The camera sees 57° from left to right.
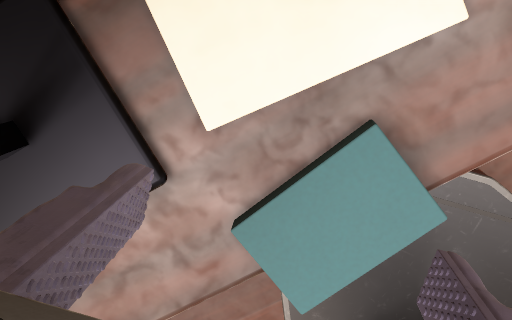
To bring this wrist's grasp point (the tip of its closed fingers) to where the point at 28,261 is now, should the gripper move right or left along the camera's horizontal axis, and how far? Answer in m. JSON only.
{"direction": "left", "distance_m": 0.060}

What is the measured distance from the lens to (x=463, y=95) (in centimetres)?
38.4

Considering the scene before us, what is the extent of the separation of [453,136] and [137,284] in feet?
1.031

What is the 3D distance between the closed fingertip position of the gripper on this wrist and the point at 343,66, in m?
0.219

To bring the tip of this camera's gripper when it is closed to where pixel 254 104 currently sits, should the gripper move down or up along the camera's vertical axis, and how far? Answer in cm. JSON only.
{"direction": "up", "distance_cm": 7.4}

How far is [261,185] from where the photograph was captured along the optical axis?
0.417 meters

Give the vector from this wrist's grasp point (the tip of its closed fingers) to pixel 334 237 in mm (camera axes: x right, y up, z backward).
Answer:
(54, -35, -212)

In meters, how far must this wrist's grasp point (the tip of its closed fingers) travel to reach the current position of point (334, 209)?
0.213

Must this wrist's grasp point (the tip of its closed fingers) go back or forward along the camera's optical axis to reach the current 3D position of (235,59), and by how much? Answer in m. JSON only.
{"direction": "forward", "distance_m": 0.191}

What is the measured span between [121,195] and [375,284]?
3.163ft

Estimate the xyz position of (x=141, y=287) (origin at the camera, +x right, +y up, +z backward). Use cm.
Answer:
(-10.9, -12.1, -45.1)

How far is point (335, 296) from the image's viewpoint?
3.415ft

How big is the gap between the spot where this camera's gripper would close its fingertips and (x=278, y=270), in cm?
23.3

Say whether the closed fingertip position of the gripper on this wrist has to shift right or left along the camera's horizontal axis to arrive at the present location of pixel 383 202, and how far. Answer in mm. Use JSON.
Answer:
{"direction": "right", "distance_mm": 92}

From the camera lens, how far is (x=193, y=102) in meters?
0.386

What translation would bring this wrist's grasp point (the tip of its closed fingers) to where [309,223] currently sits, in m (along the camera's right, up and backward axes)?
(0.033, -0.023, -0.211)

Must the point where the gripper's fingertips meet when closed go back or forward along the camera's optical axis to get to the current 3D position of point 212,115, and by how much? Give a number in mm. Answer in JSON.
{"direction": "forward", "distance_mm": 203}

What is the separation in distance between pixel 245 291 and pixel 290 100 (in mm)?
1029

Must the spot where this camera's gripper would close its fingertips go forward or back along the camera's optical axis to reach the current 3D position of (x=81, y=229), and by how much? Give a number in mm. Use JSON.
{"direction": "back", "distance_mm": 63}

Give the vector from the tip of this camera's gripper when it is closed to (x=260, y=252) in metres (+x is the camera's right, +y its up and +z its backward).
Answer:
(-0.008, -0.049, -0.221)
